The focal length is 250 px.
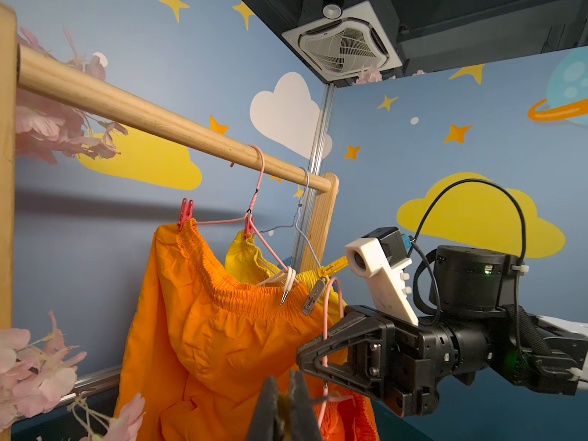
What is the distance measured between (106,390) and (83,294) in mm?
206

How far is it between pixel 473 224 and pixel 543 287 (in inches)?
7.21

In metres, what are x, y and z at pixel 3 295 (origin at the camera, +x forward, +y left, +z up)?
(0.170, 0.220, -0.052)

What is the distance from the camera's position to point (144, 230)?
0.522 metres

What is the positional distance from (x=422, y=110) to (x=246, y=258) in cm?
62.2

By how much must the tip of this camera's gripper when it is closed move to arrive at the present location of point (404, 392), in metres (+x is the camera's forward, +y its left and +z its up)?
(0.109, -0.096, -0.076)

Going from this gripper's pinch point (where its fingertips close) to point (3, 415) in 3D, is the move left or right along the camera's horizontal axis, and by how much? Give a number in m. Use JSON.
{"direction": "left", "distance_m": 0.192}

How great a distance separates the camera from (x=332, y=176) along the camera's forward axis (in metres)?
0.558

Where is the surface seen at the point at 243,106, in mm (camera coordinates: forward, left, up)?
(646, 131, 270)

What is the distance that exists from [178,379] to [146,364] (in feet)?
0.248

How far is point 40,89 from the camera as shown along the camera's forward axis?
0.181m

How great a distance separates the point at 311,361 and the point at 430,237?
2.030 feet

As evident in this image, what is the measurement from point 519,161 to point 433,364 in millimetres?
628

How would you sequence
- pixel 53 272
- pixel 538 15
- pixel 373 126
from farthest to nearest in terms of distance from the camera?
pixel 538 15, pixel 373 126, pixel 53 272

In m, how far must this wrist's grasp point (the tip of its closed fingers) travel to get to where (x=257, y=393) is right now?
0.340

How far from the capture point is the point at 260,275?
0.509 meters

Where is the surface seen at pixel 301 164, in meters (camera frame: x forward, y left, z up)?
(0.865, -0.021, 0.173)

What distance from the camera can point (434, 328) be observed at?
23.2cm

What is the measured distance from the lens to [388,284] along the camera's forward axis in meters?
0.230

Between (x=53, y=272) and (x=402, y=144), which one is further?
(x=402, y=144)

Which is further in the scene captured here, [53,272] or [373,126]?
[373,126]

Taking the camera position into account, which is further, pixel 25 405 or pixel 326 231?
pixel 326 231

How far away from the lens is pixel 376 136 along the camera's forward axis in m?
0.805

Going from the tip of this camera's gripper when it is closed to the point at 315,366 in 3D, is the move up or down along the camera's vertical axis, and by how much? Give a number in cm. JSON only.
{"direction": "down", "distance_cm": 6.4}

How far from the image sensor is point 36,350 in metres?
0.174

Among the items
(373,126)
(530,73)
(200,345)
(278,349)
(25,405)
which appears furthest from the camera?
(373,126)

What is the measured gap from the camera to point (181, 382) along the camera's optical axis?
450 millimetres
